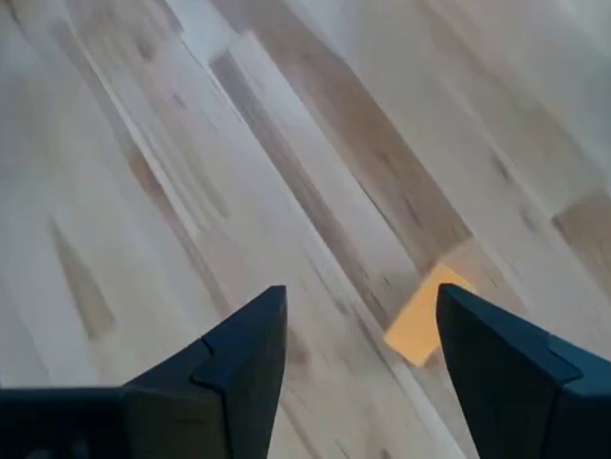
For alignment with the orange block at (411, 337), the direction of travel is right.
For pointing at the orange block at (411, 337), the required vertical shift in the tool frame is down.
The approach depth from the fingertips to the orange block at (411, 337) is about 12.2 cm.
